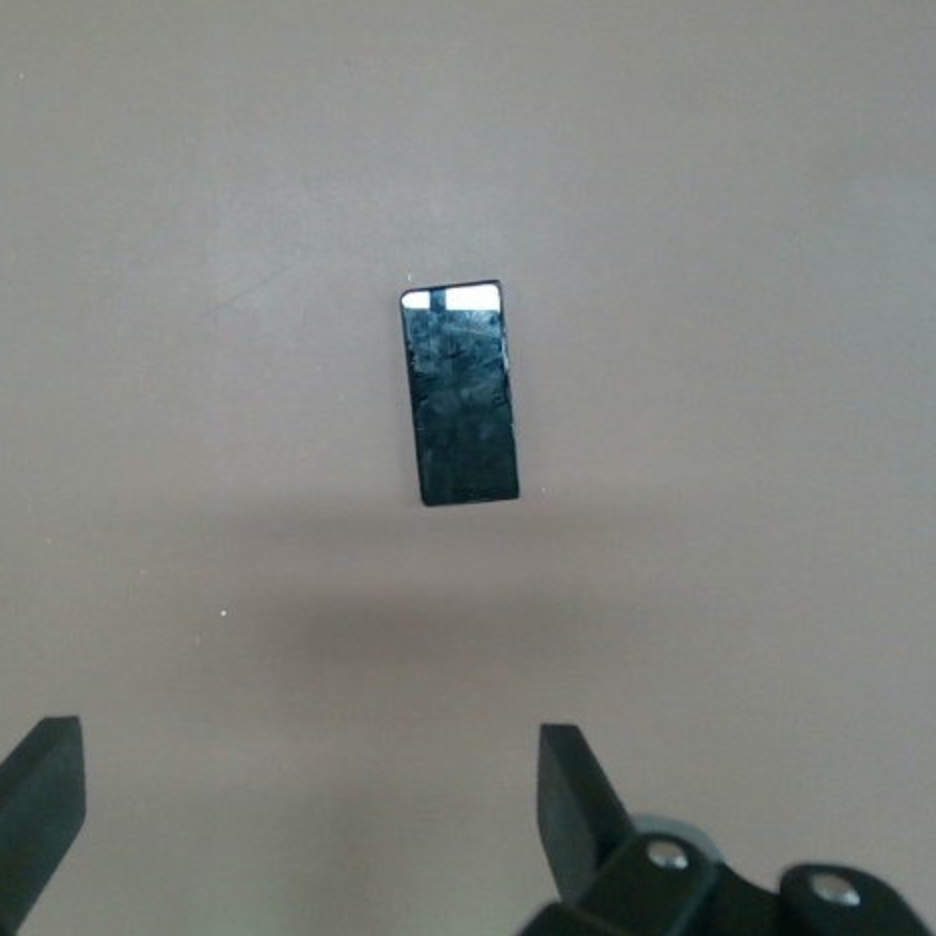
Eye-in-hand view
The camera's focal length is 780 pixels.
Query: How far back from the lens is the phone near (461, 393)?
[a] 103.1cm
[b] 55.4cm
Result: b
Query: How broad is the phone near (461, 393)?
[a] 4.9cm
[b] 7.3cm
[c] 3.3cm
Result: b
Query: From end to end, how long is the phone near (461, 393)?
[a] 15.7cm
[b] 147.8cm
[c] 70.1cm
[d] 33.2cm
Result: a
